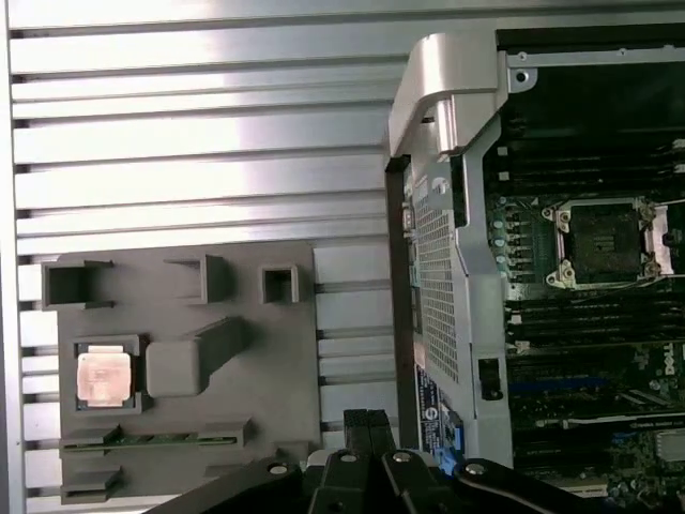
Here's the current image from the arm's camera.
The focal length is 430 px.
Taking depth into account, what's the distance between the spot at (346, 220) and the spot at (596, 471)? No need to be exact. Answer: around 30 centimeters
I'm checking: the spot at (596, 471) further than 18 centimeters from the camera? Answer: yes
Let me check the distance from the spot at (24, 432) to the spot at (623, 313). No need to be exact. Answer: around 52 centimeters
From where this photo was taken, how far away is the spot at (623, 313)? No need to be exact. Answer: around 35 centimeters
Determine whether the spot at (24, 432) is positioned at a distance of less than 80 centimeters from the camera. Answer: yes
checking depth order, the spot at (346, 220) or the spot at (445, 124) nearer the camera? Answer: the spot at (445, 124)
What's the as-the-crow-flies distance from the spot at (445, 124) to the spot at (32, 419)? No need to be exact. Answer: around 41 centimeters
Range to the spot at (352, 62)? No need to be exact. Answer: around 38 centimeters
